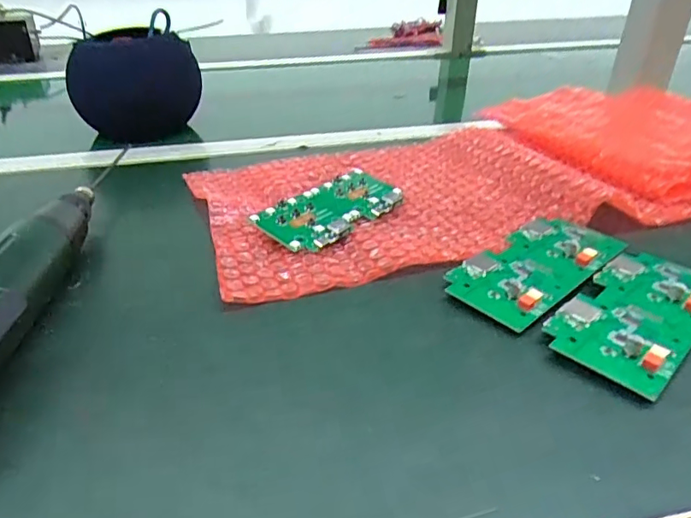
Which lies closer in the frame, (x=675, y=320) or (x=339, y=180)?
(x=675, y=320)

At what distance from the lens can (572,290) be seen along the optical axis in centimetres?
29.5

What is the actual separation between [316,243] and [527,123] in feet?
0.886

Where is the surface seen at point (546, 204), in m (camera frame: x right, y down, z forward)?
(0.137, -0.037, 0.374)

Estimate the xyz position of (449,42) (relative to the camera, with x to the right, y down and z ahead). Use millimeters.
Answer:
(184, -388, 958)

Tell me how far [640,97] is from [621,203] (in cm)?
28.1

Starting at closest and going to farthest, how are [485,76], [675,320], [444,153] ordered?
1. [675,320]
2. [444,153]
3. [485,76]

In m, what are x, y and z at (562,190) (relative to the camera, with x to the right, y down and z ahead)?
(0.147, -0.047, 0.372)

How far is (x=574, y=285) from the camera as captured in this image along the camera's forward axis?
298mm

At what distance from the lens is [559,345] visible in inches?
9.95

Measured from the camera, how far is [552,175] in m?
0.385

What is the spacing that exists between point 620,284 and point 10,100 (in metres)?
1.175

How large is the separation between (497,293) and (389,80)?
729 millimetres

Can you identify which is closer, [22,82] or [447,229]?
[447,229]

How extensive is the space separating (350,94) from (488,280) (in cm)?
65.8

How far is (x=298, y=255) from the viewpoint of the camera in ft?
1.050

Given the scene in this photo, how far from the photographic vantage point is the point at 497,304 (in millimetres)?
281

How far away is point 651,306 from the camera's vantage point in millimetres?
283

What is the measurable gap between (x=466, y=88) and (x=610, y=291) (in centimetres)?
72.8

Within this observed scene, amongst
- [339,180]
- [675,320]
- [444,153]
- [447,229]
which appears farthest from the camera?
[444,153]

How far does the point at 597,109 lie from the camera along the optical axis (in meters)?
0.518

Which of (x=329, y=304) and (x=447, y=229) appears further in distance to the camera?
(x=447, y=229)

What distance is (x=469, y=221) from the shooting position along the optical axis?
366 millimetres
